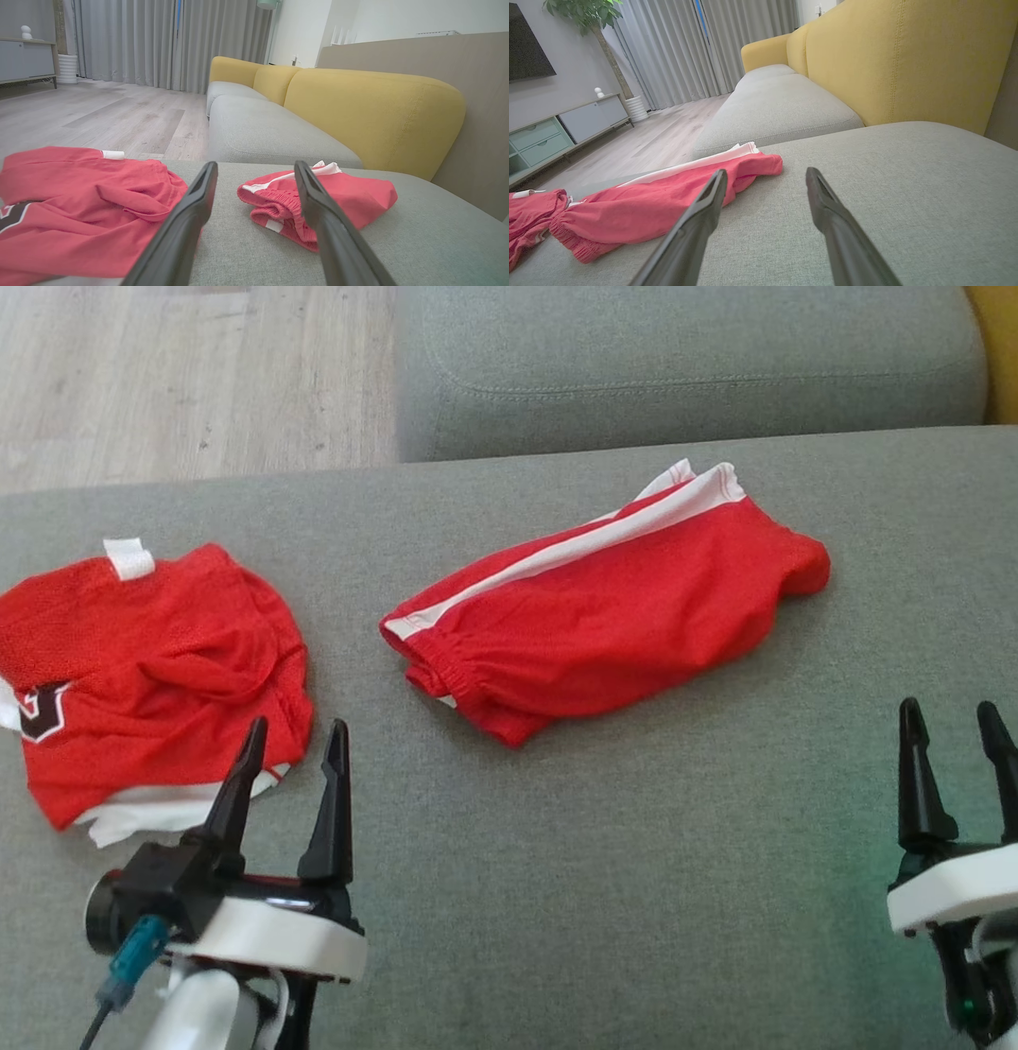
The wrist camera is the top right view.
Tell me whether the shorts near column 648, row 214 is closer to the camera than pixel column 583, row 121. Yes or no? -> yes
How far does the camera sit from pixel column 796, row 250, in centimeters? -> roughly 19 cm
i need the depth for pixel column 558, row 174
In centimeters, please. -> roughly 172 cm
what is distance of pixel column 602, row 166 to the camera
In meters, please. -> roughly 1.65 m
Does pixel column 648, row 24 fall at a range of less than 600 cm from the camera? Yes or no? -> yes
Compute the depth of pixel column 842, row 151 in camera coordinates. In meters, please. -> roughly 0.34 m
